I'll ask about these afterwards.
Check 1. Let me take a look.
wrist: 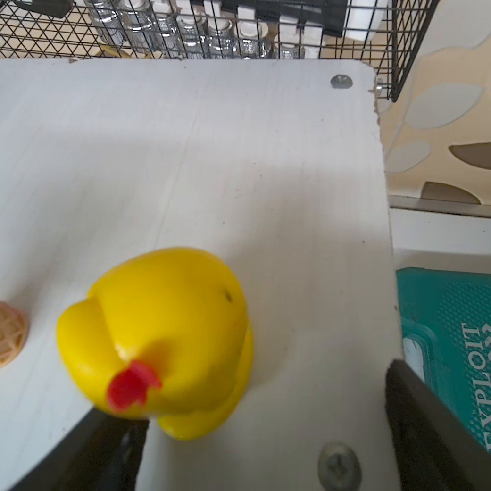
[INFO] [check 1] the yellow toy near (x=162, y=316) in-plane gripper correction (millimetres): left 21; up 38
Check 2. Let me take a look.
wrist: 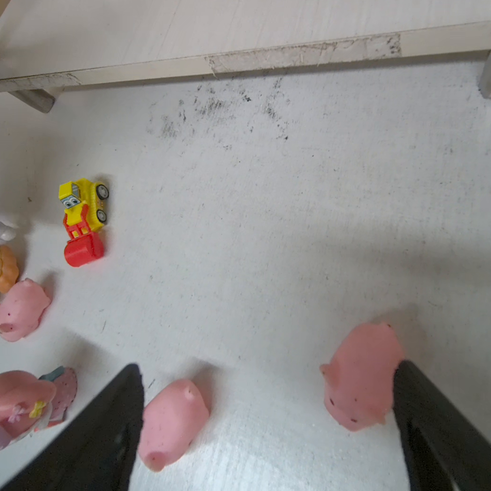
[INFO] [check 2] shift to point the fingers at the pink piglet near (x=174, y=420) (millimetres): left 50; down 93
